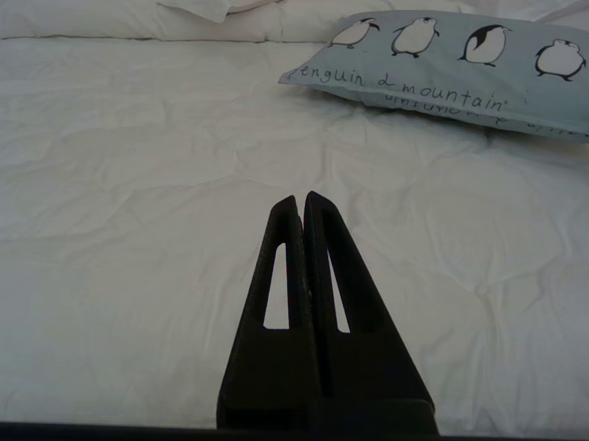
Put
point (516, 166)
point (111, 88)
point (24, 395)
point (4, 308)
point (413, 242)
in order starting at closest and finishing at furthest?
1. point (24, 395)
2. point (4, 308)
3. point (413, 242)
4. point (516, 166)
5. point (111, 88)

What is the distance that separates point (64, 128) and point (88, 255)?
302 millimetres

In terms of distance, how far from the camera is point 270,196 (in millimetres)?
536

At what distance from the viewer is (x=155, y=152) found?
0.593 meters

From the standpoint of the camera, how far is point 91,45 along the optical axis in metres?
0.901

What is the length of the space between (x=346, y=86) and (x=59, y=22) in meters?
0.701

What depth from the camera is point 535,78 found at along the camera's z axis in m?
0.668

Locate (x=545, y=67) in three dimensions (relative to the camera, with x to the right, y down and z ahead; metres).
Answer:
(0.407, -0.249, 0.677)

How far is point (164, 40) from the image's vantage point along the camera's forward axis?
972mm

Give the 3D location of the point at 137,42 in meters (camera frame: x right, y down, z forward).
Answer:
(-0.378, -0.430, 0.940)

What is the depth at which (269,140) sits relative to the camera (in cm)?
65.5

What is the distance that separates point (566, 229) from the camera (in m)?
0.555

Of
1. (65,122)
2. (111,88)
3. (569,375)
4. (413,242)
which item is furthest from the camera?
(111,88)

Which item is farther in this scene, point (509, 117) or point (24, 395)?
point (509, 117)

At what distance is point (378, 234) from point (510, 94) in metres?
0.369

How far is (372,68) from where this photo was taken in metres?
0.716

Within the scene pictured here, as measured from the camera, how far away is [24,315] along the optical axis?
36.0 cm

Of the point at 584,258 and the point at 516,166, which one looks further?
the point at 516,166

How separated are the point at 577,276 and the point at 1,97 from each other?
2.993 ft

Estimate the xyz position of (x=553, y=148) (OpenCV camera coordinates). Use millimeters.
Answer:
(456, -127, 733)

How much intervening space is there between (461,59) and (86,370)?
0.715m

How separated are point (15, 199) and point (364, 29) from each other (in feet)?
2.132

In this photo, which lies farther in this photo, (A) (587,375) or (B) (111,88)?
(B) (111,88)
